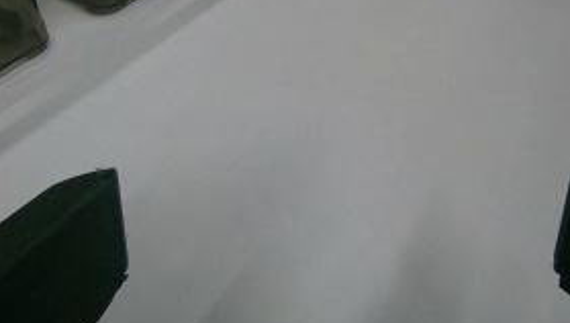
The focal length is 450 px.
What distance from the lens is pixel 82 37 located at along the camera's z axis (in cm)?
19.4

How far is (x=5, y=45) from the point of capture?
0.17 meters

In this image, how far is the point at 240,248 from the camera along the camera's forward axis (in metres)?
0.14

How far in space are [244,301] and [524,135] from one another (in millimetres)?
134

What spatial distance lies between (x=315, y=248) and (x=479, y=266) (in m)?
0.05

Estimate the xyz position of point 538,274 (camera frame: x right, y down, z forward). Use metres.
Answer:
(0.083, 0.037, 0.143)

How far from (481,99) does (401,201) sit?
0.237 feet

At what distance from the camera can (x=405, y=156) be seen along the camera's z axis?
0.17 metres

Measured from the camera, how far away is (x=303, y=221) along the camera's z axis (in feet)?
0.48

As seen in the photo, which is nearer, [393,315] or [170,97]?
[393,315]

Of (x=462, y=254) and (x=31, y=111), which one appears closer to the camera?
(x=462, y=254)

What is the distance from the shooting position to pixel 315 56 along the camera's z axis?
200 mm

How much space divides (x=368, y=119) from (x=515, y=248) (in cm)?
7.2

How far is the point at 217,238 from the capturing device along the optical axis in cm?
14.1

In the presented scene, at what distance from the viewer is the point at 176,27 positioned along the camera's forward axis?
0.669 feet

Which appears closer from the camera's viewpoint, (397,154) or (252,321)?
(252,321)

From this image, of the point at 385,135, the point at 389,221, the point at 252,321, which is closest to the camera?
the point at 252,321

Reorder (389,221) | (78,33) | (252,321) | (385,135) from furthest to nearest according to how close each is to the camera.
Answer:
1. (78,33)
2. (385,135)
3. (389,221)
4. (252,321)

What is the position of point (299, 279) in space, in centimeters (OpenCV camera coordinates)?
(0.4, 3.6, 13.5)

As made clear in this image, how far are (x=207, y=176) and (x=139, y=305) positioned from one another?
0.156ft

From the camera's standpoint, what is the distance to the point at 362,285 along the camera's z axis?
136 mm

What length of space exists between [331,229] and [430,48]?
116mm

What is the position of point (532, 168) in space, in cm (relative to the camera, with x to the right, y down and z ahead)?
(9.8, 0.3, 17.1)
